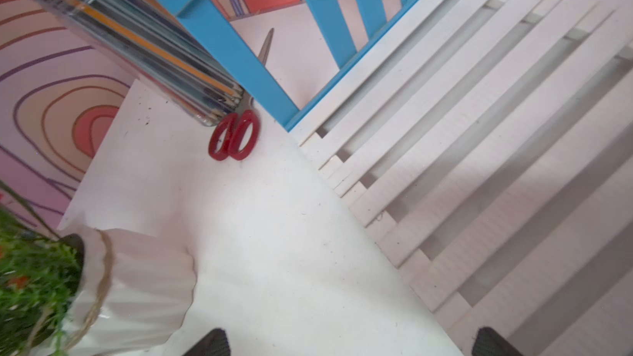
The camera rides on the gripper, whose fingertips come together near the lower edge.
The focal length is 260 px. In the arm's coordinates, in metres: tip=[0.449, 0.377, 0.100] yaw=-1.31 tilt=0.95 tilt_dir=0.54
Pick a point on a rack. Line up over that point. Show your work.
Rack: pixel (517, 144)
Spot straight below the gripper: (401, 334)
Offset right in the image ≈ 0.084 m
Offset up in the image ≈ 0.102 m
Image right, in the arm's axes = (cos(yaw), sin(yaw)) = (cos(-1.31), sin(-1.31)) = (0.258, -0.966)
Image up, in the arm's axes = (-sin(yaw), cos(yaw)) = (0.966, 0.258)
Move = offset right * image right + offset up * image up = 0.084 * (0.258, -0.966) + 0.102 * (0.966, 0.258) = (0.120, -0.055) m
Goal = tip + move = (0.449, 0.377) + (0.120, -0.055) = (0.569, 0.322) m
Length of the move = sqrt(0.120^2 + (-0.055)^2) = 0.132 m
Lined up before the move (within 0.02 m)? 0.132 >= 0.02, so no
